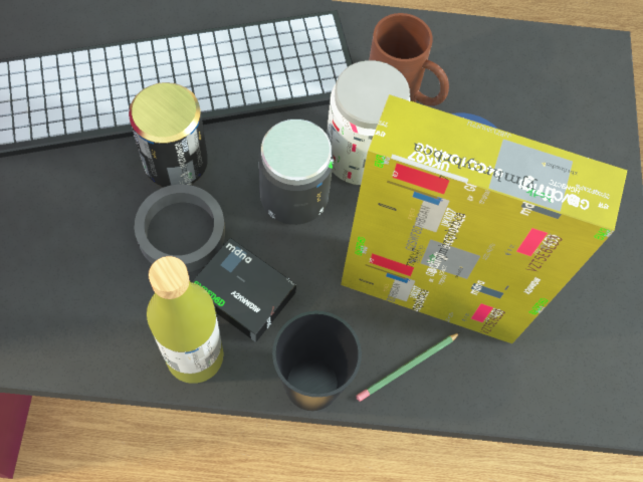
Of the pair point column 203, row 367 and the box @ column 473, row 219, the one farther out is point column 203, row 367.
In this image, the depth of the jar @ column 295, row 171 is roughly 0.831 m.
The z-distance from the camera to point column 167, row 329 is 0.707 m.
The image puts the mug @ column 408, row 44 at a depth of 0.961 m.
Seen from the camera, point column 402, row 288 lies at a depth of 0.849 m.
The Euclidean distance from the mug @ column 408, row 44 to the jar @ column 295, row 171 measures 0.242 m.
distance from the box @ column 473, row 219 to point column 203, row 367 is roughly 0.309 m
The camera is separated from point column 417, row 399 by 0.851 m.
